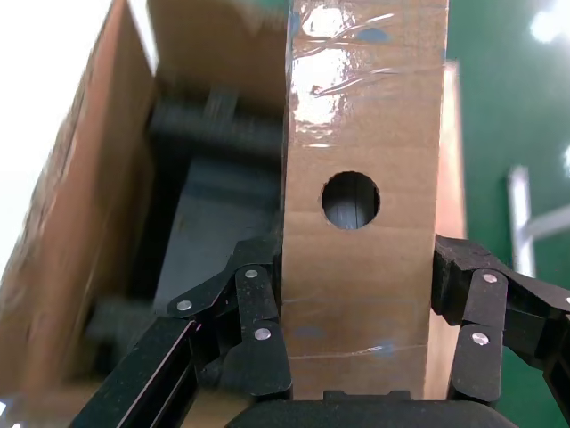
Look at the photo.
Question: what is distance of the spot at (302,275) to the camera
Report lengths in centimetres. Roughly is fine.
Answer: 13 cm

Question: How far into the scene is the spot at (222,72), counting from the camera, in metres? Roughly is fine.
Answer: 0.52 m

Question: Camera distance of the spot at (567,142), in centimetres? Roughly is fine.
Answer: 144 cm

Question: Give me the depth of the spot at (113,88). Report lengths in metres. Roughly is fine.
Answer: 0.43 m

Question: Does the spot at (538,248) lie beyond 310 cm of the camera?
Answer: no

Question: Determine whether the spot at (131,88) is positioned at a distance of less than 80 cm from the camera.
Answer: yes

